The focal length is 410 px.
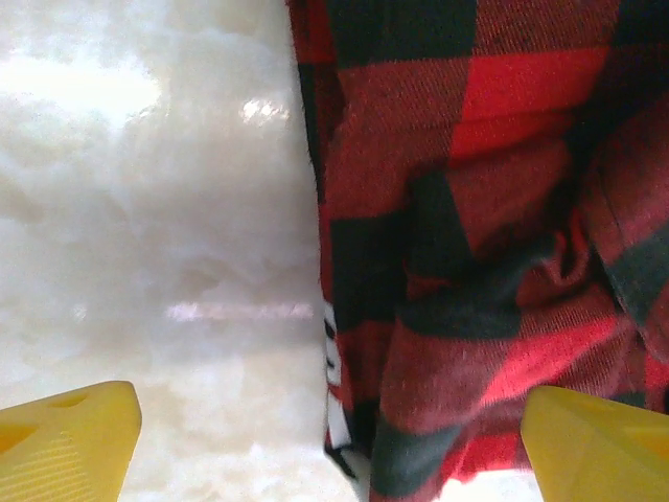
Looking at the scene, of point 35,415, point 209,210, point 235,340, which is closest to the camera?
point 35,415

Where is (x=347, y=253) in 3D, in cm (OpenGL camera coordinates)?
(0.6, 0.0, -11.8)

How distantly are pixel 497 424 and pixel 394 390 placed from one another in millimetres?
63

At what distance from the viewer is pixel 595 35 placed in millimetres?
98

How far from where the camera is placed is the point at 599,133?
10.9 cm

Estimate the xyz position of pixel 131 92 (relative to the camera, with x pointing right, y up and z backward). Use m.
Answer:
(-0.054, 0.045, -0.112)

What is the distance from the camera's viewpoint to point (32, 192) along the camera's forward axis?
11.6 centimetres

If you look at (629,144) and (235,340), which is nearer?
(629,144)

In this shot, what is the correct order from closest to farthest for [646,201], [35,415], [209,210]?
[35,415] → [646,201] → [209,210]

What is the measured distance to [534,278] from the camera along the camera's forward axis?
10.9 centimetres

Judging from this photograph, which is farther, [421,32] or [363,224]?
[363,224]

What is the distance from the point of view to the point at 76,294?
0.131 metres

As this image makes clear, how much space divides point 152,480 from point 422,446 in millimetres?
117

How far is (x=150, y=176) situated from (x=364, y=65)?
7.1 centimetres

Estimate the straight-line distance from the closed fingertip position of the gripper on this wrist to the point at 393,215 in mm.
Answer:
51

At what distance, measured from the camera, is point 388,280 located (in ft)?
0.404

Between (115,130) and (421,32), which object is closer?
(421,32)

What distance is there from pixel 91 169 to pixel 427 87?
0.312ft

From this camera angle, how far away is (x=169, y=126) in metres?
0.118

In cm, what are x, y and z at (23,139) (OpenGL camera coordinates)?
(-8.2, 3.1, -11.0)

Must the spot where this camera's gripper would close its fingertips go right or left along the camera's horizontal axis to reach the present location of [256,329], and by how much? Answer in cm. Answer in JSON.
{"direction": "left", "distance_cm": 2.7}

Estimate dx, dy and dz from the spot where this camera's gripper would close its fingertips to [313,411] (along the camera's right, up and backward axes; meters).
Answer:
(-0.007, -0.033, -0.083)

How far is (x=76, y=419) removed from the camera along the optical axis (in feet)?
0.239

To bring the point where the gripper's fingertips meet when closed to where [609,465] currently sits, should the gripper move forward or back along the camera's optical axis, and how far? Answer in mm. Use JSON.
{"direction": "back", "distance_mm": 27}

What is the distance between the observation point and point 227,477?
0.180 meters

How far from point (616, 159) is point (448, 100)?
0.045m

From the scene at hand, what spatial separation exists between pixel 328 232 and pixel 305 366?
0.235ft
